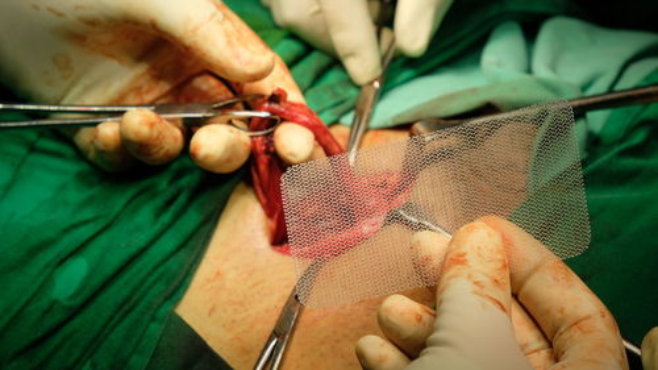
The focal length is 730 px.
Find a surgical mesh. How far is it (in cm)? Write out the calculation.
Pixel: (432, 192)
Opposite edges: (290, 242), (577, 156)
Size in pixels = √((577 − 290)² + (242 − 156)²) = 300 px
Real size ≈ 11.5 cm
Depth = focal length × real size ÷ size in pixels = 730 × 11.5 ÷ 300 = 28.0 cm
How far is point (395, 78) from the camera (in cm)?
38.4
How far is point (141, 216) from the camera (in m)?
0.318
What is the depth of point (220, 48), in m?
0.296
